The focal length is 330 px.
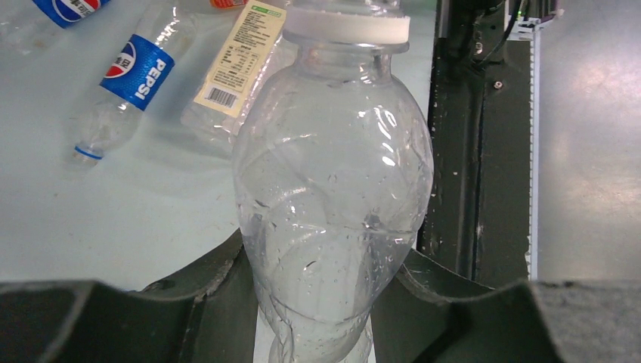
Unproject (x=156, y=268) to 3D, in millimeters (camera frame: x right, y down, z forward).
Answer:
(-198, 103, 384)

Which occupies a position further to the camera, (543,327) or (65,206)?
(65,206)

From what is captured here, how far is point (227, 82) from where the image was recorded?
342mm

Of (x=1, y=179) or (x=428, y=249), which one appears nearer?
(x=428, y=249)

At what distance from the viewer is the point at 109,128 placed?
15.51 inches

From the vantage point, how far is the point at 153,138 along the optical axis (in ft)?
1.381

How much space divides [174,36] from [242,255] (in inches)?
16.18

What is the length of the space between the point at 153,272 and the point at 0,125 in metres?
0.304

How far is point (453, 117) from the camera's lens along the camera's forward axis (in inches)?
16.02

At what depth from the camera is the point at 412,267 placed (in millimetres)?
86

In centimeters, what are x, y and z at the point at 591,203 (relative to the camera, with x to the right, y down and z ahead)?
(31.4, 2.4, 37.5)

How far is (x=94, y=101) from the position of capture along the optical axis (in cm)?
43.6

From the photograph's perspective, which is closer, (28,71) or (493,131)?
(493,131)

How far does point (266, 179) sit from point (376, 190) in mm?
26

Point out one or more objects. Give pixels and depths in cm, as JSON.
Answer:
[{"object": "pale-labelled bottle", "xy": [242, 53], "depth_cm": 34.8}, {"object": "Pepsi bottle", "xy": [140, 72], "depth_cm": 38.8}]

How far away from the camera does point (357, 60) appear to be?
73mm

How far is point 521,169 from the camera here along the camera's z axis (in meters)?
0.386

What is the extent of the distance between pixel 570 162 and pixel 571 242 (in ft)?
0.315
